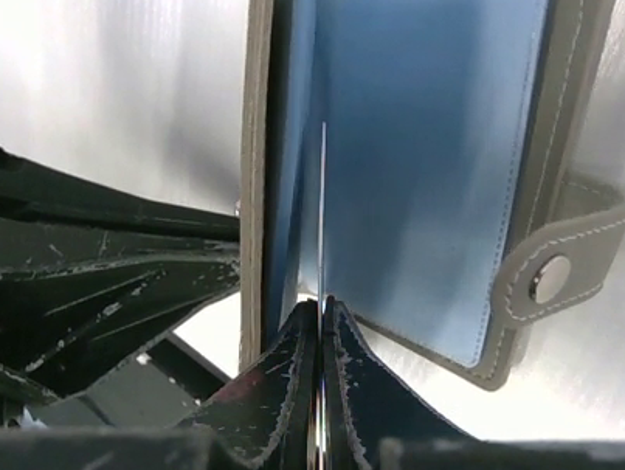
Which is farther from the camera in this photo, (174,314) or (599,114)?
(174,314)

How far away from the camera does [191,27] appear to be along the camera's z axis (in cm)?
19.1

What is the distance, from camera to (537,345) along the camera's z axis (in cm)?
15.3

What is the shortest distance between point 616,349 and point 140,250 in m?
0.123

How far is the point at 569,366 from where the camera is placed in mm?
149

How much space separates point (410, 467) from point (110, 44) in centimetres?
21.6

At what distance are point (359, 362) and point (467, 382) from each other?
0.078m

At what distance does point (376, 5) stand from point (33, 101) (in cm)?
18.4

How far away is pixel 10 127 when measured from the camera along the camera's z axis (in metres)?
0.284

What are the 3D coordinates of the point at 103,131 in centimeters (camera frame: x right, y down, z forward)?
(-8.1, -4.1, 24.0)

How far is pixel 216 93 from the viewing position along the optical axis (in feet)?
0.637

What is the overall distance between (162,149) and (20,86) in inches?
3.59

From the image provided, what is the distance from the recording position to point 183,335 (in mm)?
255

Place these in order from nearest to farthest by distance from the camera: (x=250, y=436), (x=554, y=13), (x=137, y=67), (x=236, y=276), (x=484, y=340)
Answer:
(x=250, y=436) → (x=554, y=13) → (x=484, y=340) → (x=236, y=276) → (x=137, y=67)

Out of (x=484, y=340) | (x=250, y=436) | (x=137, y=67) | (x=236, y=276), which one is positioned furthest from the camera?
(x=137, y=67)

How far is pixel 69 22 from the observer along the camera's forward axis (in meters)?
0.229

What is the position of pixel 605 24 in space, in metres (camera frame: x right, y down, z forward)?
(0.058, -0.042, 0.117)

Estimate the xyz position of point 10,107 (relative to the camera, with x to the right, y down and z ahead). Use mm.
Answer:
(-136, -58, 278)

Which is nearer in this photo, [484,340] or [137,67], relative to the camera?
[484,340]

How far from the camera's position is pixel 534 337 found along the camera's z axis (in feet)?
0.501

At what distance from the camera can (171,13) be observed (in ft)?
0.637

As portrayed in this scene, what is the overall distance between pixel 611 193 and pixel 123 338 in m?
0.145

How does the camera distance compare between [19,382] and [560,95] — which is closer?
[560,95]
